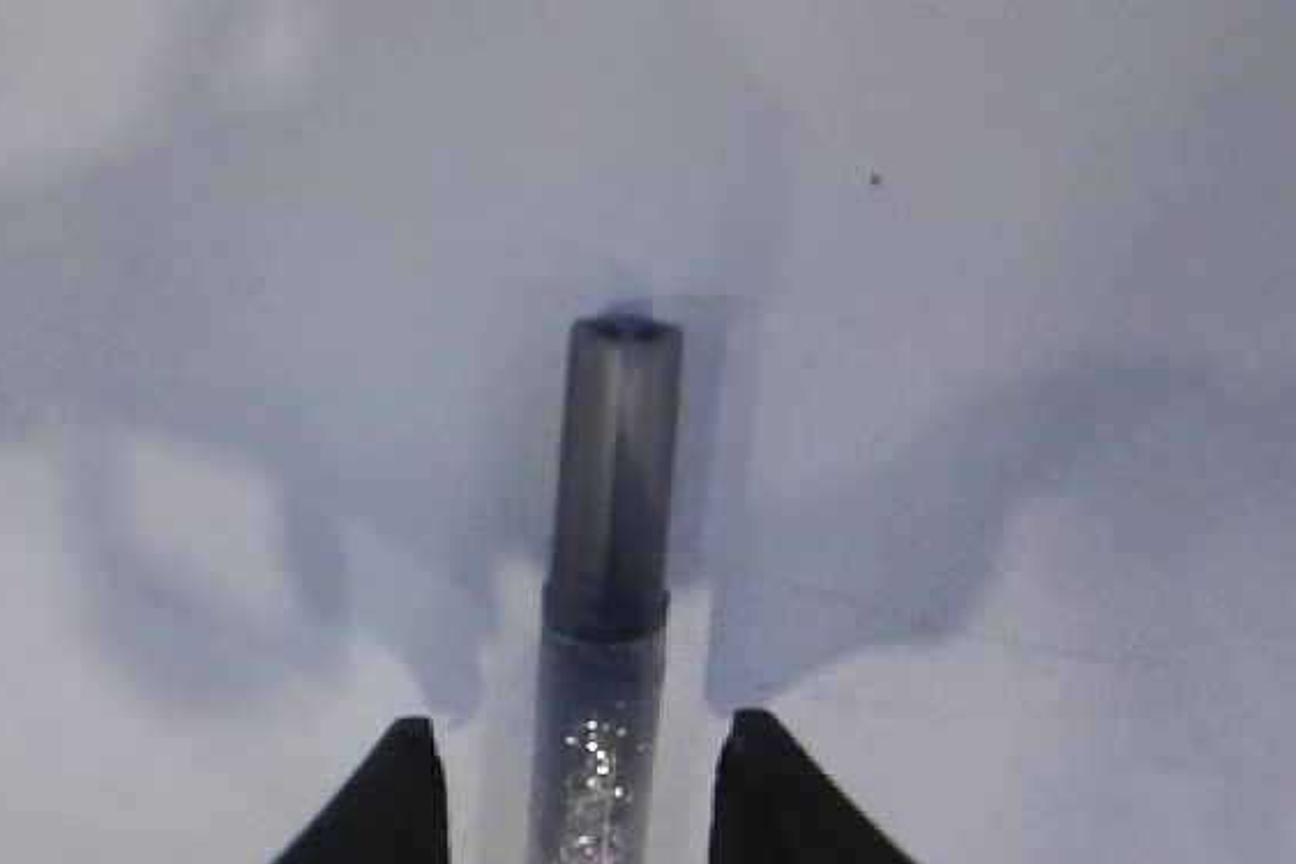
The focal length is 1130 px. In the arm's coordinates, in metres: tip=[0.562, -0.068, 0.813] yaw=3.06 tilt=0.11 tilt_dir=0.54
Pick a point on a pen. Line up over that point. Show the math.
Pen: at (603, 786)
Spot straight below the gripper: (575, 712)
Gap right in the image ~ 0.003 m
Gap up in the image ~ -0.010 m
Image right, in the arm's axes = (cos(yaw), sin(yaw)) = (cos(3.06), sin(3.06)) = (-0.997, 0.082)
Image up, in the arm's axes = (-sin(yaw), cos(yaw)) = (-0.082, -0.997)
Move = gap right * image right + gap up * image up = 0.003 * (-0.997, 0.082) + (-0.010) * (-0.082, -0.997) = (-0.002, 0.010) m
Goal = tip + move = (0.562, -0.068) + (-0.002, 0.010) = (0.560, -0.058) m
Length of the move = sqrt((-0.002)**2 + 0.010**2) = 0.010 m
Lined up before the move (within 0.02 m)? 0.010 < 0.02, so yes
